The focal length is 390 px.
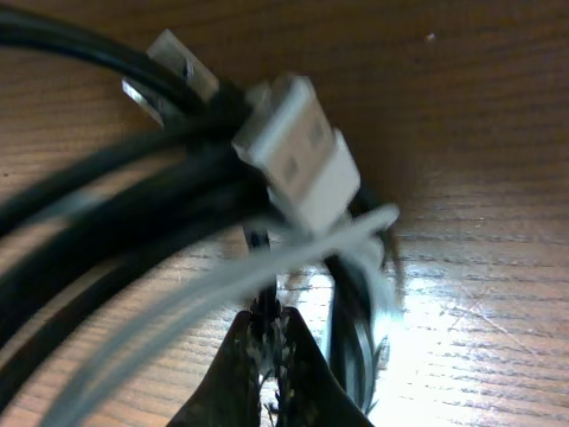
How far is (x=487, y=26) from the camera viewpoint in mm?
86

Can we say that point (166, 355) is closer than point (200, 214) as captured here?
No

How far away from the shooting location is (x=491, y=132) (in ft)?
0.302

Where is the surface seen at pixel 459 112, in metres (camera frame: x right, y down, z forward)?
(0.041, -0.024, 0.093)

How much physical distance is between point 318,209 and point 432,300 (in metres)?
0.050

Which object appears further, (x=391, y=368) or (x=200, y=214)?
(x=391, y=368)

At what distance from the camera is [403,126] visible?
9.6 cm

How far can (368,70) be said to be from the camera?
0.094 metres

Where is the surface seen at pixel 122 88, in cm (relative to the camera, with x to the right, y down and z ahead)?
(-4.8, -3.7, 11.1)

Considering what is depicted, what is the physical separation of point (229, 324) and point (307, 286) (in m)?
0.033

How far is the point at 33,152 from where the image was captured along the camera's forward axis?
12.7 centimetres

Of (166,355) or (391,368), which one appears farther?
(166,355)

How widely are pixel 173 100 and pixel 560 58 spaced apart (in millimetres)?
86

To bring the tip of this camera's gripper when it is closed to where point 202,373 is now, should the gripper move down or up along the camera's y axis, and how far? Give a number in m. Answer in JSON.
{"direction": "down", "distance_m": 0.024}

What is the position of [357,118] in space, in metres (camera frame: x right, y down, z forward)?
(0.018, -0.024, 0.098)

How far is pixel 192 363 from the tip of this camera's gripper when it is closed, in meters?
0.056

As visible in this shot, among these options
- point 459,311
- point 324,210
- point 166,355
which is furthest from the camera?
point 166,355

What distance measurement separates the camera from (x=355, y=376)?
0.113m

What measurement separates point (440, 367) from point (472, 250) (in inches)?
1.46

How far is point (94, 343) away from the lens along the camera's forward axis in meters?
0.149

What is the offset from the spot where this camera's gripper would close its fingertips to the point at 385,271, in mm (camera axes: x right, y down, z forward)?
(35, -18, 14)

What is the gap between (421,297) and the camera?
0.357ft

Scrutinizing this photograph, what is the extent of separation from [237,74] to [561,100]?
0.075m

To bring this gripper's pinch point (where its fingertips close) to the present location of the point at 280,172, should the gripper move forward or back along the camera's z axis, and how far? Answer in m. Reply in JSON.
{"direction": "back", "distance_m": 0.024}

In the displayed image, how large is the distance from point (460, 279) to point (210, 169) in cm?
7.1

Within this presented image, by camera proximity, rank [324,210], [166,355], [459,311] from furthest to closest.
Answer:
[166,355] → [459,311] → [324,210]

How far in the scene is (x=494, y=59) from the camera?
8.7 cm
